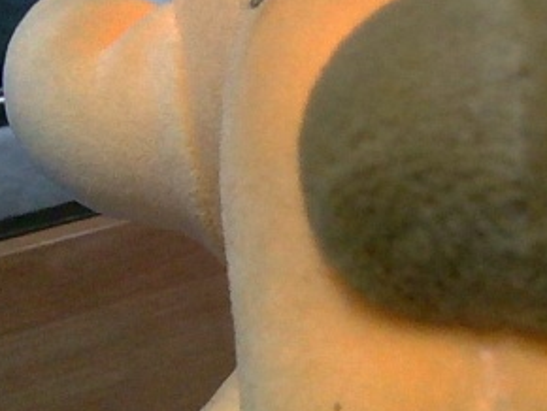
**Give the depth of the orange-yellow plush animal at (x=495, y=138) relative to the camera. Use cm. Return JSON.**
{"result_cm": 5.0}

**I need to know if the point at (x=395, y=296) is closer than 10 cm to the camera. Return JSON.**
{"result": true}

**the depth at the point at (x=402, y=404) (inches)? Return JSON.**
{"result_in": 2.2}

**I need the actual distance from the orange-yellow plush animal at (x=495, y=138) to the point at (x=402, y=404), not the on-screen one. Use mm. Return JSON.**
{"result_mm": 20}

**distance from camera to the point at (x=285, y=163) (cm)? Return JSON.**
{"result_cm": 6.2}

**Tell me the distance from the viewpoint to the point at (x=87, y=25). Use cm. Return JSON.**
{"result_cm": 13.0}

